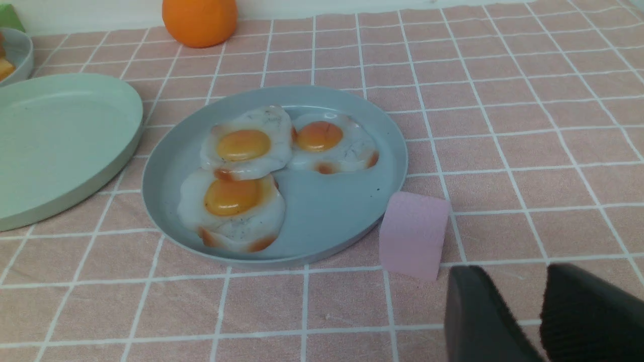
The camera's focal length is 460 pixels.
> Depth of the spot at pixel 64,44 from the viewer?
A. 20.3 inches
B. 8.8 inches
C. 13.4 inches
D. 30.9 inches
A. 20.3 inches
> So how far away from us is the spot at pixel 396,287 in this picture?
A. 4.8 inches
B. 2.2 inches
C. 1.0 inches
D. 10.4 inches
D. 10.4 inches
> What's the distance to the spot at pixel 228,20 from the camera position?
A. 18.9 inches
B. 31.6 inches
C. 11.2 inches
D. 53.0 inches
A. 18.9 inches
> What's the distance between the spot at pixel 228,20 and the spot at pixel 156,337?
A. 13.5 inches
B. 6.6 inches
A. 13.5 inches
